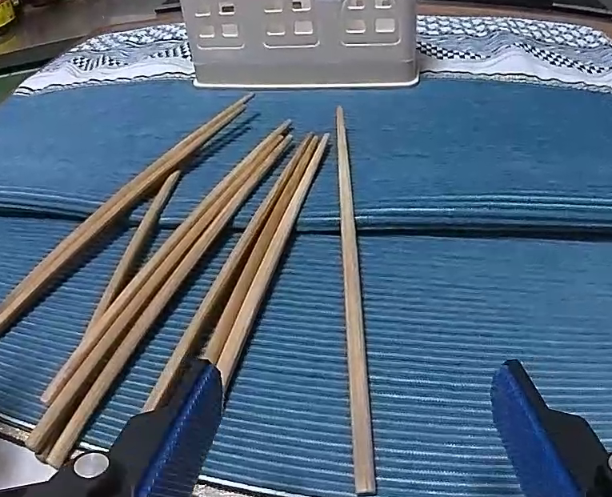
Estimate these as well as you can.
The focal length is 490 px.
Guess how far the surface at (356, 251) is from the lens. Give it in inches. 9.3 inches.
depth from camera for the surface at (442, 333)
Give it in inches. 8.2 inches.
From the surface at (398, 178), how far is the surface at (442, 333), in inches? 4.1 inches.
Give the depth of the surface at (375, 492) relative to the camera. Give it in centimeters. 15.9 centimeters.
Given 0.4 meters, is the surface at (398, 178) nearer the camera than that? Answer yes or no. Yes.
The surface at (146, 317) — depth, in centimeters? 22.2 centimeters.
